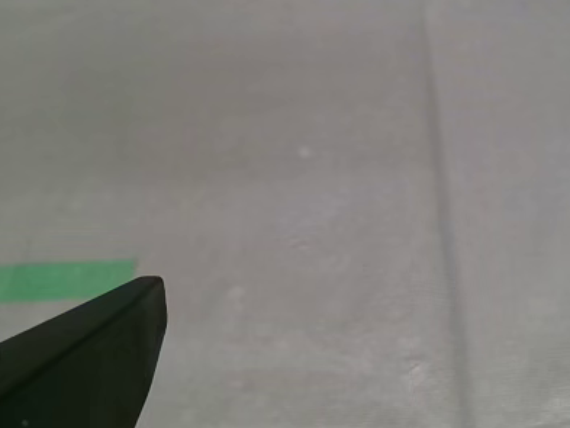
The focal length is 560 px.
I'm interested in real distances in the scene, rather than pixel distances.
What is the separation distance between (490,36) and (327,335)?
187 mm

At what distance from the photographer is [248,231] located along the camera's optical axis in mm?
292

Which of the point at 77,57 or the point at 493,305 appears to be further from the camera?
the point at 77,57

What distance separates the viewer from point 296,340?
280 mm

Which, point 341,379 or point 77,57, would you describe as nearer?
point 341,379

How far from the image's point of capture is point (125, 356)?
0.091 meters

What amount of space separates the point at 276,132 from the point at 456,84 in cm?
10.2

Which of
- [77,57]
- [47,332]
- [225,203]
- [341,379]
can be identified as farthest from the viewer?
[77,57]

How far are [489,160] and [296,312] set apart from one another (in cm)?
12.9

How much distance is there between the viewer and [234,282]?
11.32 inches

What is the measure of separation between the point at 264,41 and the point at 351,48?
0.049 metres

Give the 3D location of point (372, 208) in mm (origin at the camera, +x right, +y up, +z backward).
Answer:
(46, 3, -290)

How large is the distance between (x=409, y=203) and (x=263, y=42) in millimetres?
121

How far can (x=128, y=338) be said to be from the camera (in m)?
0.092

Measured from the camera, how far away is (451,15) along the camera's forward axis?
0.308 m

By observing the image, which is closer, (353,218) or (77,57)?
(353,218)

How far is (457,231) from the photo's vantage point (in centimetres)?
28.4

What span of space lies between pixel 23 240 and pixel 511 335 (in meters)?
0.253

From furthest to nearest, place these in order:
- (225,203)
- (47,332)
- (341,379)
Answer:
(225,203) > (341,379) > (47,332)

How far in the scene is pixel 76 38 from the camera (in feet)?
1.049

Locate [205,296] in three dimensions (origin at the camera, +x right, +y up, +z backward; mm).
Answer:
(-40, -42, -287)

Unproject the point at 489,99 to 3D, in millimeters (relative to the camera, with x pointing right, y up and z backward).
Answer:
(112, 63, -297)

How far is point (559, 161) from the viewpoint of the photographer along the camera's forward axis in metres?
0.288
